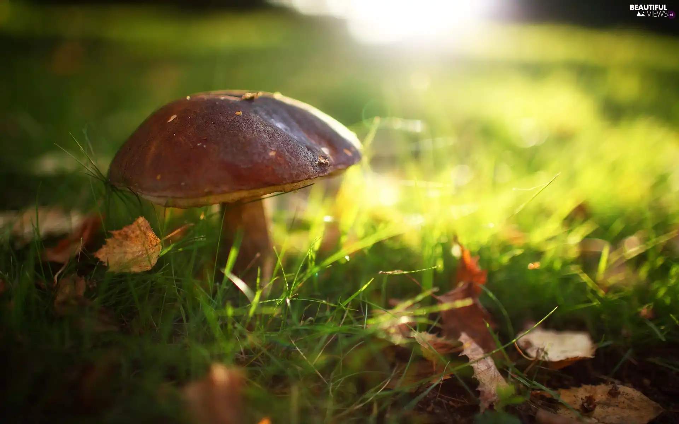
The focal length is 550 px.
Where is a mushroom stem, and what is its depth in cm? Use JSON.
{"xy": [250, 240], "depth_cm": 28.6}
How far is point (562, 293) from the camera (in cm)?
27.6
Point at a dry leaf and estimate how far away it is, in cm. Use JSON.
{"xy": [468, 305], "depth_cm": 25.0}
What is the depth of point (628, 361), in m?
0.251
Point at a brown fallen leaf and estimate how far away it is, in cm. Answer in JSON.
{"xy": [556, 346], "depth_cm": 25.0}
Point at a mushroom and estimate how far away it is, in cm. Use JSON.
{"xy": [233, 159], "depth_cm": 22.0}
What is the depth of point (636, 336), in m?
0.254
